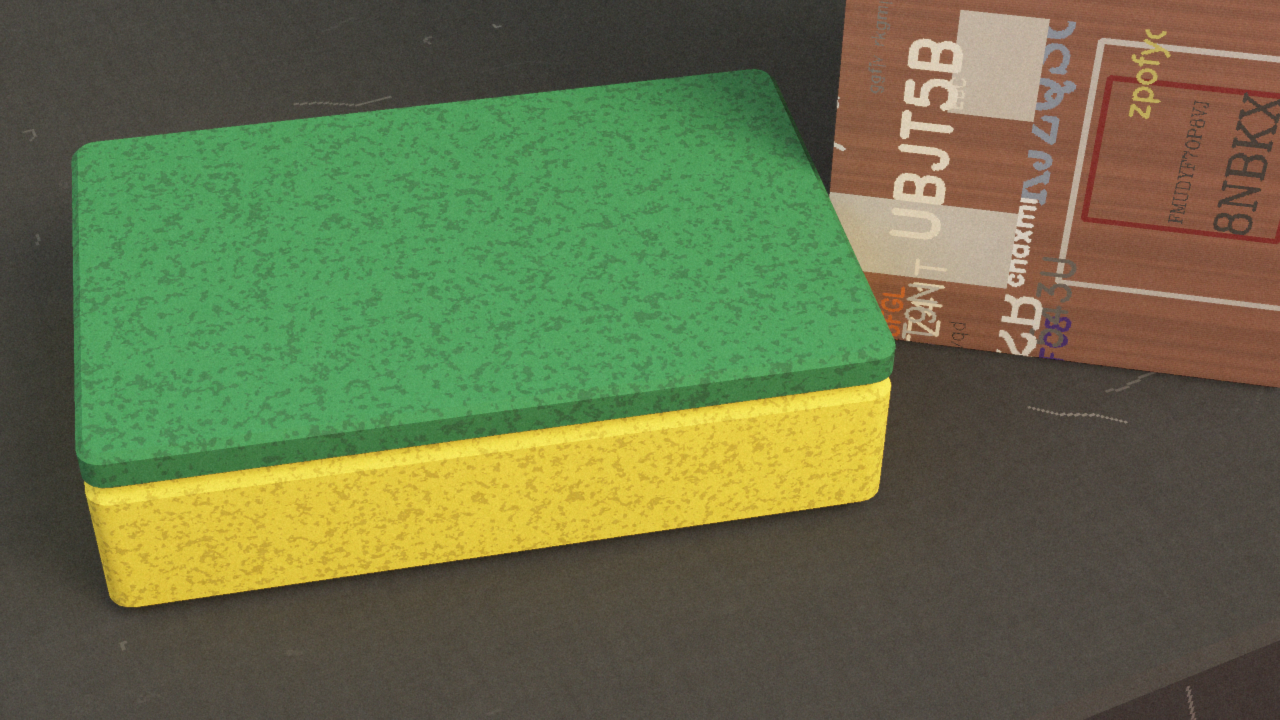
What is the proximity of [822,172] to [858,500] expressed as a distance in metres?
0.079

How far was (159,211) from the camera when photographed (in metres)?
0.292

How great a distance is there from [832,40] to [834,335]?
0.119 metres

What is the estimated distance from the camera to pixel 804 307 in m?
0.278

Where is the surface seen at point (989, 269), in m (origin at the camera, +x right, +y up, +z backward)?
(0.051, 0.013, -0.305)

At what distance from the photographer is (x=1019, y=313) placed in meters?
0.309

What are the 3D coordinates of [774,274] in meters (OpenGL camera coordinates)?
(0.018, 0.012, -0.283)

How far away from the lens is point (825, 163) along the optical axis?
35.1 centimetres

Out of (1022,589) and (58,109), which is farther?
(58,109)

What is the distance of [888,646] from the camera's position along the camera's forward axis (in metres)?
0.272

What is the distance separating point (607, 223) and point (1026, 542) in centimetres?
7.2

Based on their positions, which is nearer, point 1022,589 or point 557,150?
point 1022,589

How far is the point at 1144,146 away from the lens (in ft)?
0.939

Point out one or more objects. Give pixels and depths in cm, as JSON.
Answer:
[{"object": "sponge", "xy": [463, 334], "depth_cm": 27.3}]

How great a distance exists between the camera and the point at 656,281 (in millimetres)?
282

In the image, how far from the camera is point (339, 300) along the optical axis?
278mm

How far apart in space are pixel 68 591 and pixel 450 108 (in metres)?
0.089

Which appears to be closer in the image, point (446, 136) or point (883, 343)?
point (883, 343)
